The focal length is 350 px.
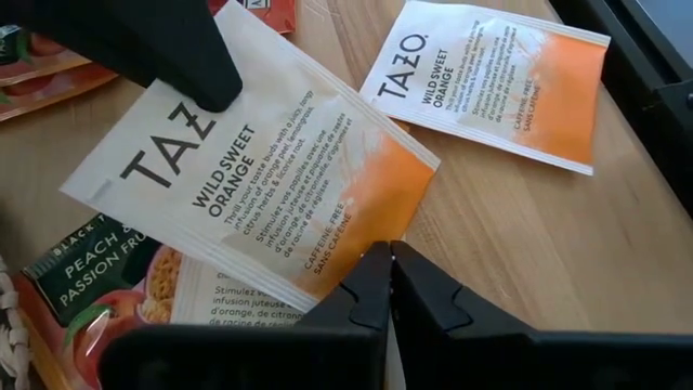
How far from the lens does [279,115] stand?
9.9 centimetres

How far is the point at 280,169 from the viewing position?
9.7cm

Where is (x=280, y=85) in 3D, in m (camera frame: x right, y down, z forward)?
(-0.020, -0.033, 0.100)

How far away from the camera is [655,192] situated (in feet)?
0.371

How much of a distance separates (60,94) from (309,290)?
12.6cm

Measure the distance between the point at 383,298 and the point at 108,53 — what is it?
8.3 cm

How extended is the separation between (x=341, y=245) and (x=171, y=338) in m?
0.068

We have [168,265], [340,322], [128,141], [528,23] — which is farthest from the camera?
[528,23]

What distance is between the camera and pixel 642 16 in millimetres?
135

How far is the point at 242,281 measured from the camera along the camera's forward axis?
0.091 meters

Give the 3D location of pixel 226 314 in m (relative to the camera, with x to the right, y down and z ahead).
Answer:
(-0.035, 0.032, 0.098)

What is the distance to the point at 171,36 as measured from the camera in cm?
7.8

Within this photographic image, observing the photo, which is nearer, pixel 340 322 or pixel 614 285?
pixel 340 322

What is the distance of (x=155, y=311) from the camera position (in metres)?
0.101

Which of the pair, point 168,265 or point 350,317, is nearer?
point 350,317

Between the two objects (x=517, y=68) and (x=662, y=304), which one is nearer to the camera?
(x=662, y=304)

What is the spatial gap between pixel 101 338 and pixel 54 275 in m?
0.027

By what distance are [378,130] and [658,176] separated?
0.312 ft

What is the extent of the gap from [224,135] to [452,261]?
2.94 inches

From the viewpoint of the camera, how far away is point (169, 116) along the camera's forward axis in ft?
0.290

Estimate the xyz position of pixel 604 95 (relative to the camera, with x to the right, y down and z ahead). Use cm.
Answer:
(9.3, -3.8, 12.6)

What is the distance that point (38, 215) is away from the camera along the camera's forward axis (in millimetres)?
119

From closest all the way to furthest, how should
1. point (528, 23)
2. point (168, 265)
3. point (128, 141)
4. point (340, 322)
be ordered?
point (340, 322) < point (128, 141) < point (168, 265) < point (528, 23)
